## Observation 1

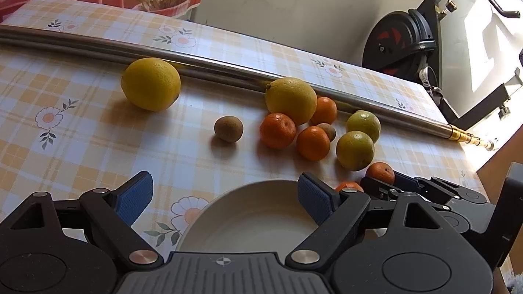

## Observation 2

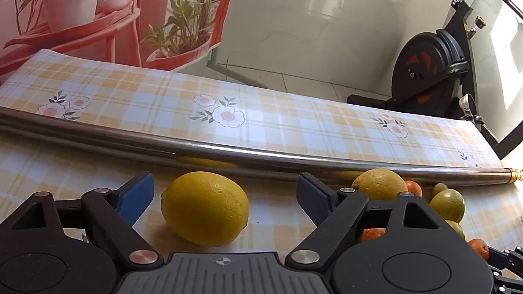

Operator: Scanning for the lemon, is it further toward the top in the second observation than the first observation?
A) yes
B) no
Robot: B
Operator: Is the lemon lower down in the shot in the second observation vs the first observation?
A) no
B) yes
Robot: B
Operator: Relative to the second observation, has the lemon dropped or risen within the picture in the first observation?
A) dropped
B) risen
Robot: B
